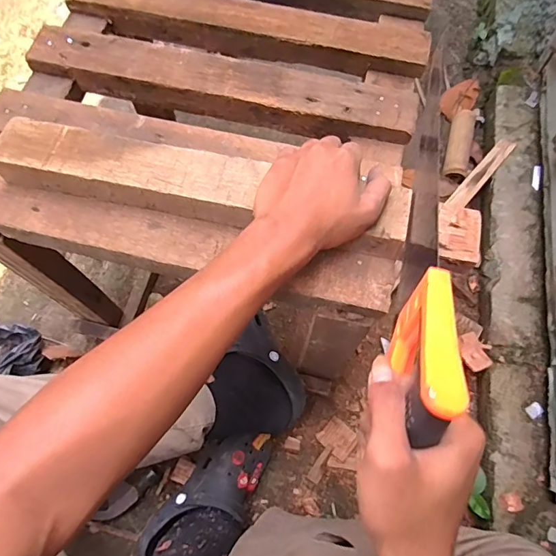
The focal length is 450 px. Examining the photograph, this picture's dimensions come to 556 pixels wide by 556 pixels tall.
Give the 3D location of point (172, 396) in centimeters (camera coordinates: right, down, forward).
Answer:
(-6.7, 7.5, 28.6)

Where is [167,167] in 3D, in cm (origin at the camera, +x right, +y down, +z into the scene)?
(-10.5, -10.5, 42.5)

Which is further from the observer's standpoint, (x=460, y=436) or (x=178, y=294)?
(x=178, y=294)

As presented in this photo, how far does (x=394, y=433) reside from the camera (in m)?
0.26

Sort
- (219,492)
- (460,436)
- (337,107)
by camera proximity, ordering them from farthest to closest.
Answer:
1. (219,492)
2. (337,107)
3. (460,436)

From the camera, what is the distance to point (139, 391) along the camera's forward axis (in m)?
0.27

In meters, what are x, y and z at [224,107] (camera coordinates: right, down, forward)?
(-0.062, -0.198, 0.524)

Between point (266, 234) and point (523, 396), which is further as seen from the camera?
point (523, 396)

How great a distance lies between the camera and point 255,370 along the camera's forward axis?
0.66 metres

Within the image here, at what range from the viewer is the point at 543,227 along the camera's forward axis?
0.86 metres

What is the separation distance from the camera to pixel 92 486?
0.25 m

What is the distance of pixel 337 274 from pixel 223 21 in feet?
1.18

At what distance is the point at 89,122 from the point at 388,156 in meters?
0.33

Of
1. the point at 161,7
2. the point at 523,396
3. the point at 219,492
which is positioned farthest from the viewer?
the point at 523,396

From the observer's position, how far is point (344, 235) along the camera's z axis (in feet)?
1.26

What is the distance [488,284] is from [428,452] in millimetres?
679

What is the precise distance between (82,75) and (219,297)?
0.38 m

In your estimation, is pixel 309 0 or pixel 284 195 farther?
pixel 309 0

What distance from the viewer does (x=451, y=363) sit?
253 mm

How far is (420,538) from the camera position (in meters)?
0.25

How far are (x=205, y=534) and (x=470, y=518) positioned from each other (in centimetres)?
40.9

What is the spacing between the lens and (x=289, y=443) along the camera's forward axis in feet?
2.55

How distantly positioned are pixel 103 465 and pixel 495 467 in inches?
26.04
